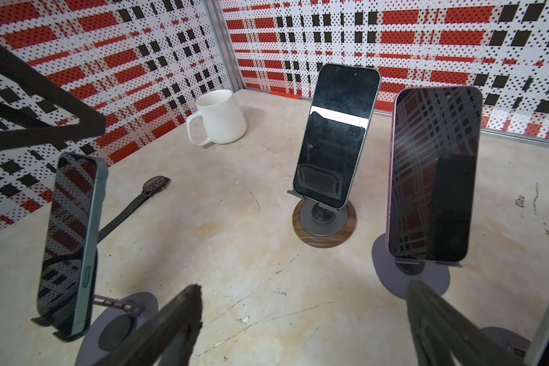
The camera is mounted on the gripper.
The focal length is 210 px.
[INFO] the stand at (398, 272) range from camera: 25.0 centimeters
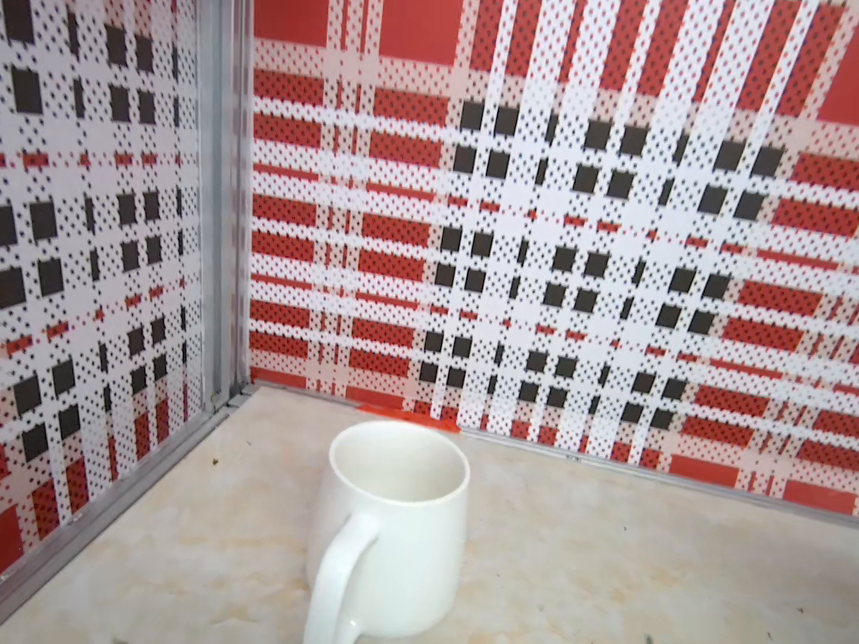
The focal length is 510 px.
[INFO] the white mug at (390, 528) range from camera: 25.1 centimeters
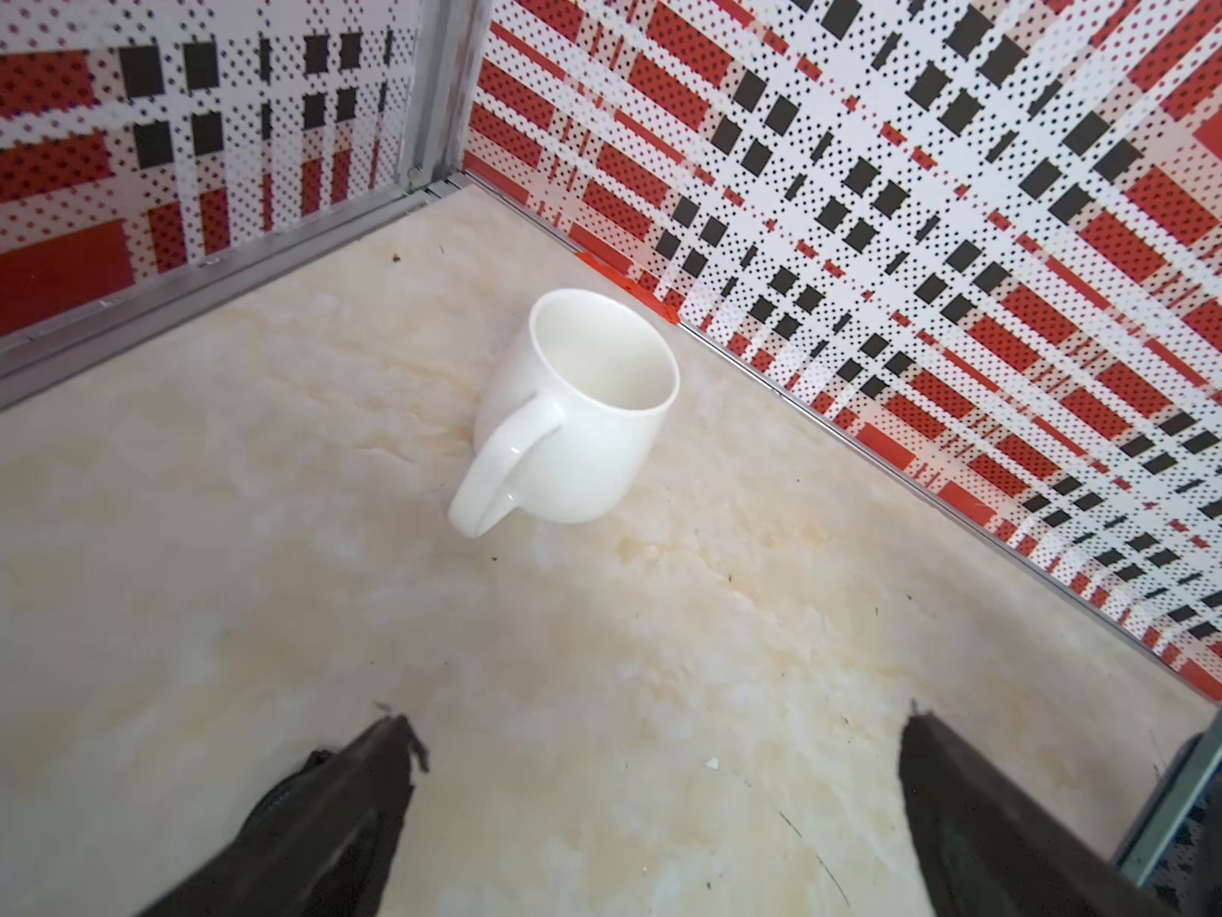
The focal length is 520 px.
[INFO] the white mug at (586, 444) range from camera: 23.7 centimeters
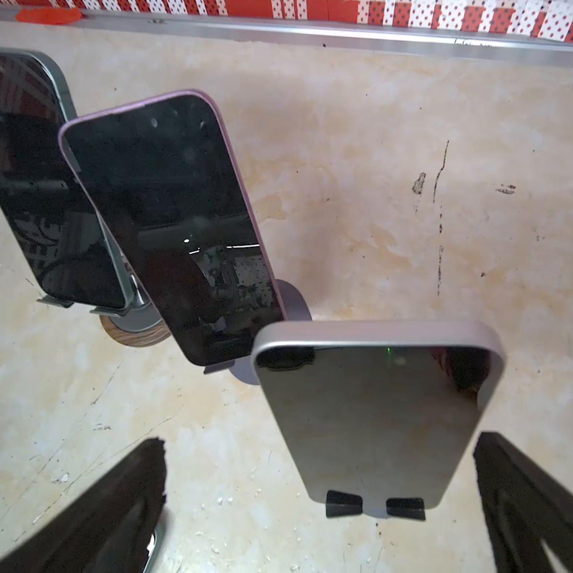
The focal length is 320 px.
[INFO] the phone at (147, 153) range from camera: 14.8 centimeters
